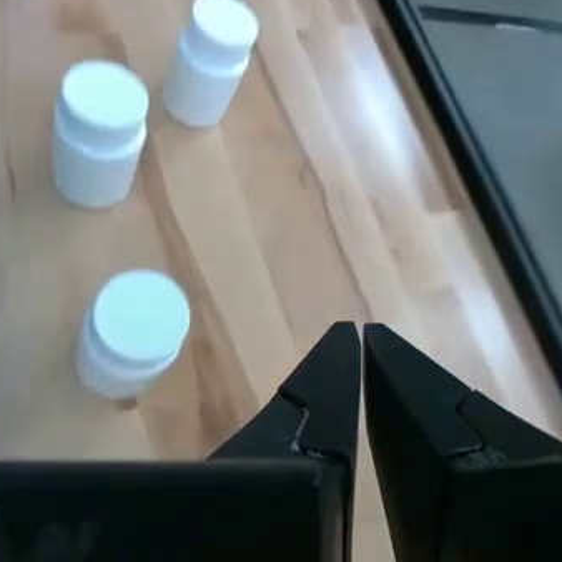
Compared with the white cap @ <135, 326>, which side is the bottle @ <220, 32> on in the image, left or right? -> right
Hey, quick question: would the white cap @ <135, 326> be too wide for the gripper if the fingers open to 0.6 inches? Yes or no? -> yes
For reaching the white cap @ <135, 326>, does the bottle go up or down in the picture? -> down
